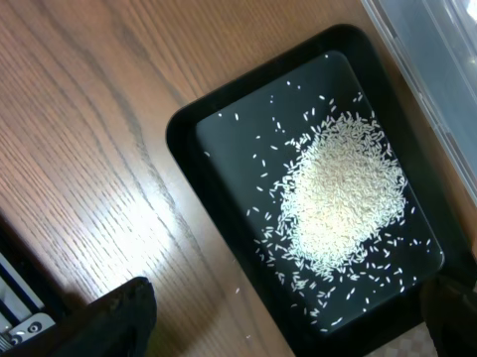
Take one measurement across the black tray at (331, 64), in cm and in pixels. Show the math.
Actual span ~ 29.0 cm
Edge pixels: (255, 70), (400, 333)
Span in the image = sqrt((400 - 255)**2 + (333 - 70)**2) = 300 px
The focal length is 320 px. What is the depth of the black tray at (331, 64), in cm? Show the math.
Distance = focal length * actual span / span in the image = 320 * 29.0 / 300 = 30.9 cm
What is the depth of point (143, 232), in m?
0.304
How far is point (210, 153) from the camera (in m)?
0.299
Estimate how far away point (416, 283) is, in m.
0.334
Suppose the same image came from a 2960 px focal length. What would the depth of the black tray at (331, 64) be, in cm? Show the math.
Distance = focal length * actual span / span in the image = 2960 * 29.0 / 300 = 286.1 cm
